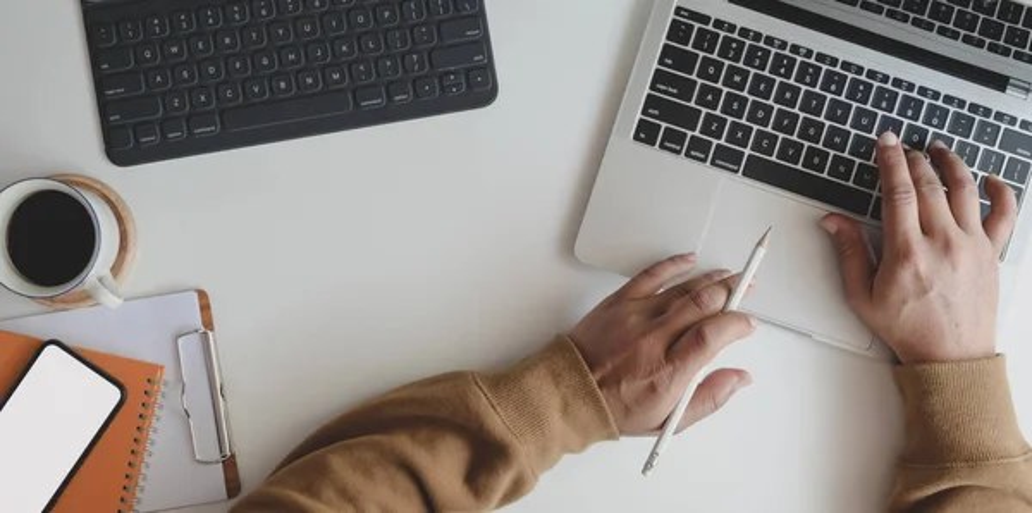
<question>teleop here, will the cork coaster fit between the pads at 20 centimeters open? (Y/N)</question>
<answer>Y</answer>
<question>Length of the white pen? In cm, please.</question>
<answer>Best guess, 19.0 centimeters.</answer>
<question>What's the straight distance from the laptop key near 807,185 over to the white pen near 704,370? In cm, please.</question>
<answer>It's about 14.8 centimeters.</answer>
<question>Please tell me how long the laptop key near 807,185 is. In cm, please.</question>
<answer>I'd say 9.1 centimeters.</answer>
